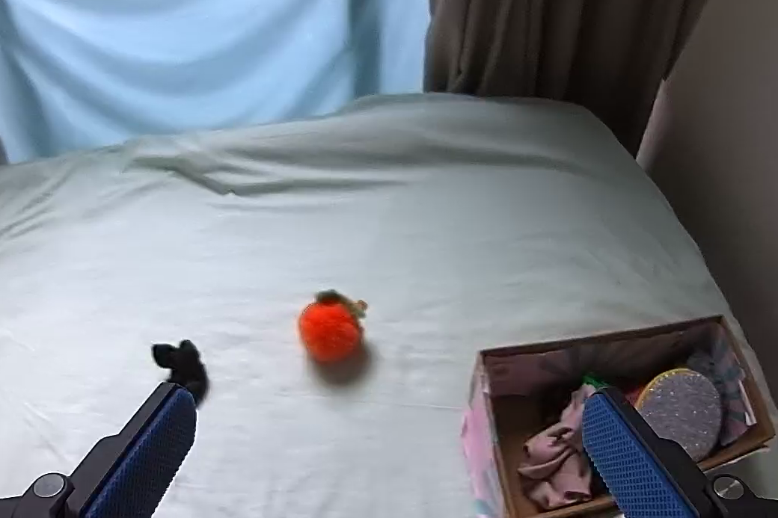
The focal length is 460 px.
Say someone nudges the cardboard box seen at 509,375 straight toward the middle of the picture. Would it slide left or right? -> left
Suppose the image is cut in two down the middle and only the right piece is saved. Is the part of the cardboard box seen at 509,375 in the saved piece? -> yes
